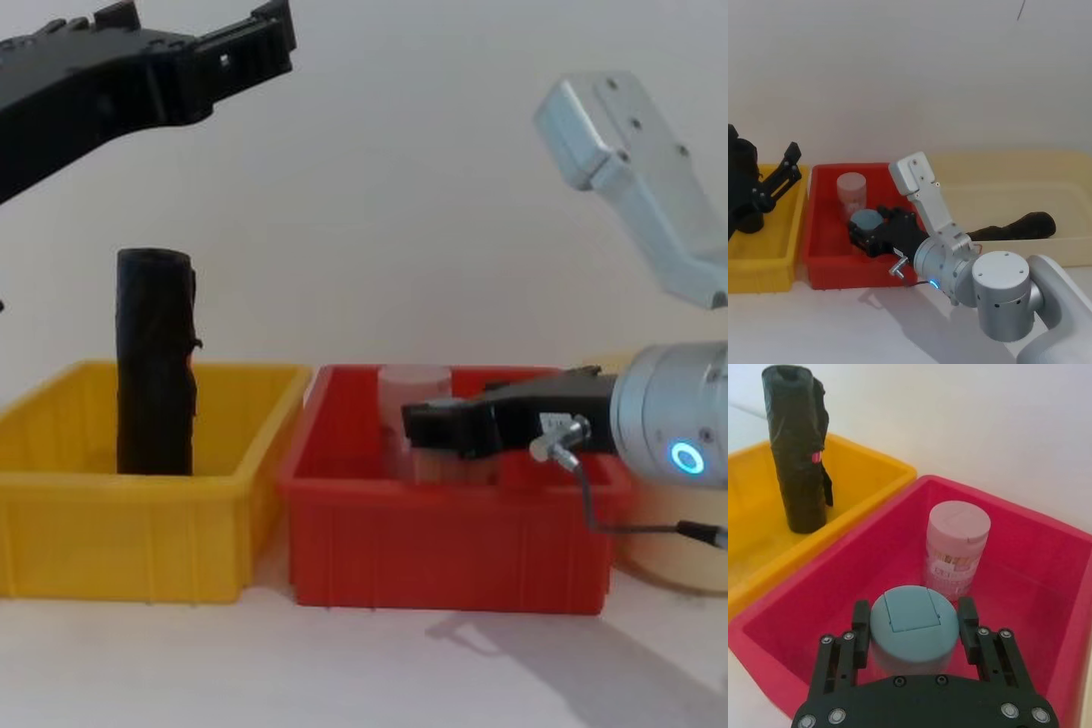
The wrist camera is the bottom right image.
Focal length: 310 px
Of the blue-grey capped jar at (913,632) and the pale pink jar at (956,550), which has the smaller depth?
the blue-grey capped jar

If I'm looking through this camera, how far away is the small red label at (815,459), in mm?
around 291 millimeters

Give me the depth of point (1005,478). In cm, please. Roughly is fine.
around 38 centimeters

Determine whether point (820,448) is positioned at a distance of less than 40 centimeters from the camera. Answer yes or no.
yes

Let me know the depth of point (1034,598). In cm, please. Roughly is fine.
around 30 centimeters

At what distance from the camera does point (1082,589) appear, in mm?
around 220 millimeters

